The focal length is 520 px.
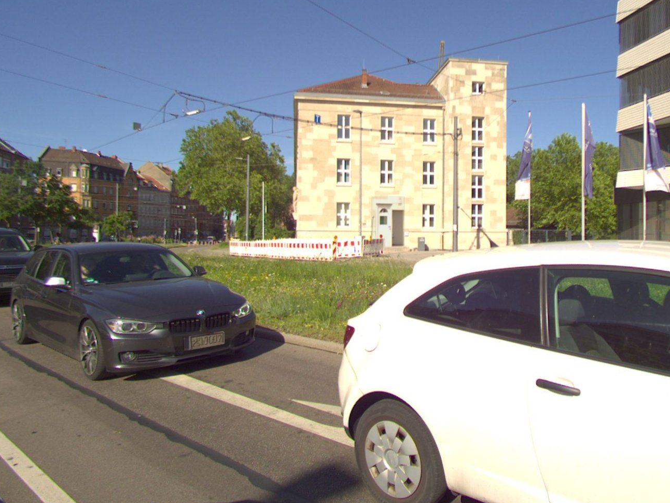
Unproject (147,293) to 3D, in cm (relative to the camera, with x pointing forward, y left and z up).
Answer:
(604, 209, -44)

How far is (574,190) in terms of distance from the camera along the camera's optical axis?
2399 inches

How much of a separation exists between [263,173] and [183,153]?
9.89 meters

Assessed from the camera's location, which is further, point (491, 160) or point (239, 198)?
point (239, 198)

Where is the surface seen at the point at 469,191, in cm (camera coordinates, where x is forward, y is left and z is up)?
(4139, -1098, 476)

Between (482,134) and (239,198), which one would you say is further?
(239,198)

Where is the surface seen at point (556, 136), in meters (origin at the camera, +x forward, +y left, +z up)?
(66.11, -29.56, 14.89)

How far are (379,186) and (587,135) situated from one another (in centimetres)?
2193

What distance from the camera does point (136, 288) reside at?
602 cm

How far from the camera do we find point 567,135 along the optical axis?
2596 inches

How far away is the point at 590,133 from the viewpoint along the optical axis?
21755mm

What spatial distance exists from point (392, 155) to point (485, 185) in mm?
8021

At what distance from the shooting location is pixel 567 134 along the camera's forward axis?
2598 inches

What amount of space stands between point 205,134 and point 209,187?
37.8 ft

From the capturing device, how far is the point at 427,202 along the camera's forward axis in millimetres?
42658

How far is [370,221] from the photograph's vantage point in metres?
42.3

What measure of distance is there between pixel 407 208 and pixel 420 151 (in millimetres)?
4757

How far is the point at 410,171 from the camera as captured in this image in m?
42.5

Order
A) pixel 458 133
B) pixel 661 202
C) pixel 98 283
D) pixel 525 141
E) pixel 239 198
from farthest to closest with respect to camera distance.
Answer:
1. pixel 239 198
2. pixel 458 133
3. pixel 661 202
4. pixel 525 141
5. pixel 98 283

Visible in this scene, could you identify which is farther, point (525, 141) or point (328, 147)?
point (328, 147)

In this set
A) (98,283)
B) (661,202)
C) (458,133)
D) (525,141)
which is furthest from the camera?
(458,133)

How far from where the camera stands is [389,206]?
4276 cm

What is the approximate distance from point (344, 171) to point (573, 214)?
33.4 meters
